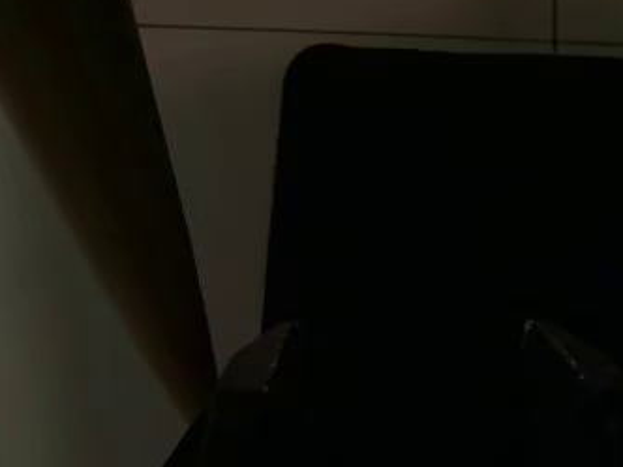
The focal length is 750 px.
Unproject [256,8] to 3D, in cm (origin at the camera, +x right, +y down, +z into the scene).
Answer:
(-6.0, -24.6, 83.8)

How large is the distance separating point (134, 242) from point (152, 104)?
0.066 meters

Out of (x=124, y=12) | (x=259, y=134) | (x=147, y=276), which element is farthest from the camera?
(x=259, y=134)

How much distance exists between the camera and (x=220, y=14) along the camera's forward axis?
840 mm

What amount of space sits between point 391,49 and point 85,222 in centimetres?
58.0

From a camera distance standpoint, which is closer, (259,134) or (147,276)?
(147,276)

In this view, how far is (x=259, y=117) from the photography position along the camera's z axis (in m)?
0.797

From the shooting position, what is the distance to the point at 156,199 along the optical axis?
0.293m

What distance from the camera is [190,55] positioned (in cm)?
82.8

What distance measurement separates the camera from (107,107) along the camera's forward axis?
0.765 ft

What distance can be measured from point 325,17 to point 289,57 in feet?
0.197

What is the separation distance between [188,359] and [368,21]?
19.79 inches

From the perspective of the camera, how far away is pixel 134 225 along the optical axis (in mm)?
294

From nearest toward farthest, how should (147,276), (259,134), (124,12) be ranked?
(124,12) < (147,276) < (259,134)

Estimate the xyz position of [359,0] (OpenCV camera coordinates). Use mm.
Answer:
(52, -253, 829)

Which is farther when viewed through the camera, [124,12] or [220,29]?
[220,29]

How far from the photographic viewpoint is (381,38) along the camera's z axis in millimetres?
813

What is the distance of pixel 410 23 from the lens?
2.676 feet

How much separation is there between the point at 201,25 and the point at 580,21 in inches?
16.07

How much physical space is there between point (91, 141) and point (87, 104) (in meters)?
0.018

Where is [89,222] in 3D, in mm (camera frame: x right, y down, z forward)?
(-82, -4, 286)

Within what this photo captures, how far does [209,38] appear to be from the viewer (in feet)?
2.728
